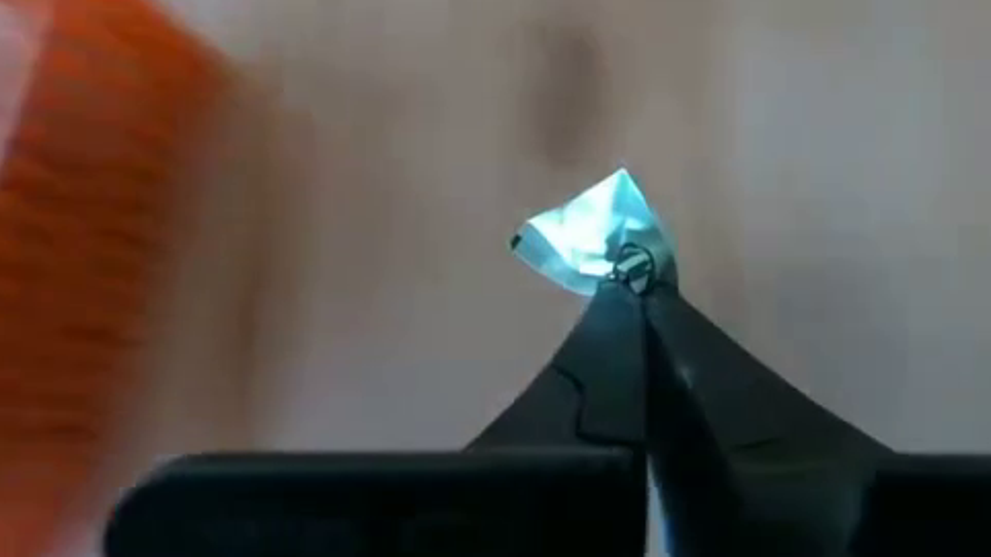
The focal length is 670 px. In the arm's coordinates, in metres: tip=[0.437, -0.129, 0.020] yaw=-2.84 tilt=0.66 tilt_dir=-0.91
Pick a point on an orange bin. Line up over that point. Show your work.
Orange bin: at (70, 93)
Going straight down, the gripper lands at: (659, 327)
Error right in the image ≈ -0.104 m
Error up in the image ≈ 0.043 m
Image right, in the arm's axes = (cos(yaw), sin(yaw)) = (cos(-2.84), sin(-2.84)) = (-0.955, -0.297)
Image up, in the arm's axes = (-sin(yaw), cos(yaw)) = (0.297, -0.955)
Move = error right × image right + error up × image up = -0.104 × (-0.955, -0.297) + 0.043 × (0.297, -0.955) = (0.112, -0.010) m
Goal = tip + move = (0.437, -0.129) + (0.112, -0.010) = (0.549, -0.139) m
Distance to move = √(0.112² + (-0.010)²) = 0.112 m
Already lined up (within 0.02 m)? 0.112 ≥ 0.02, so no
